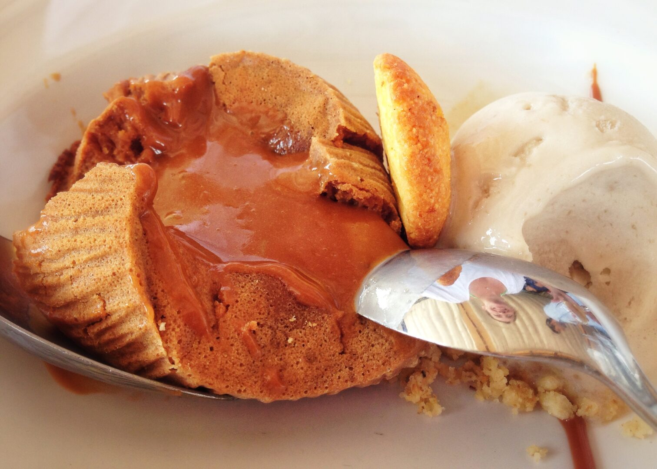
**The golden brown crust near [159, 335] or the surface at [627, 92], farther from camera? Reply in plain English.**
Comparing the golden brown crust near [159, 335] with the surface at [627, 92], the object at greater depth is the surface at [627, 92].

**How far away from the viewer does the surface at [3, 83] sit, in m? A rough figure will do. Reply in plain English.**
The estimated depth of the surface at [3, 83] from the camera is 0.20m.

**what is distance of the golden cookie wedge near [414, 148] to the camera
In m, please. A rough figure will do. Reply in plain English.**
The distance between the lens and the golden cookie wedge near [414, 148] is 0.15m.

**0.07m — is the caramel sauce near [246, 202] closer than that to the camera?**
no

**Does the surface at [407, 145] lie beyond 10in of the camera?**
no

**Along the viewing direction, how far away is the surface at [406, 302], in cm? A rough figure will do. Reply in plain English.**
The surface at [406, 302] appears at a camera distance of 15cm.

